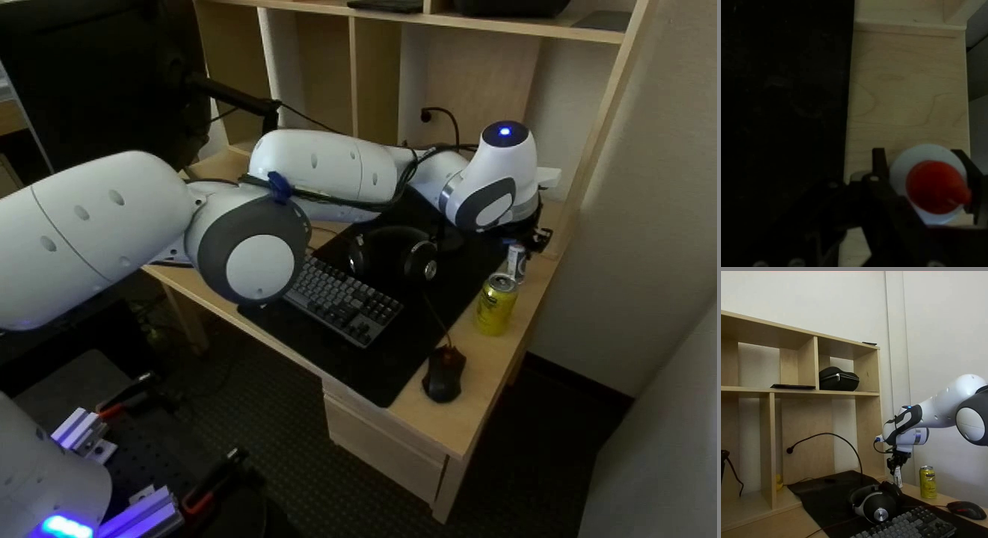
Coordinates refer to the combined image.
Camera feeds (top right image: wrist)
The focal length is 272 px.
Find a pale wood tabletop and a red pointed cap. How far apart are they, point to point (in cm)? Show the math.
Pale wood tabletop: pixel (908, 92), depth: about 24.2 cm
Red pointed cap: pixel (931, 185), depth: about 12.1 cm
Offset across the image: about 6.1 cm
Depth offset = 24.2 - 12.1 = 12.1 cm
Straight-line distance = sqrt(offset across the image^2 + depth offset^2) = sqrt(6.1^2 + 12.1^2) = 13.6 cm
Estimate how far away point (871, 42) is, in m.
0.240
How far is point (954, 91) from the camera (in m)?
0.251
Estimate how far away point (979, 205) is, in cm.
12.8
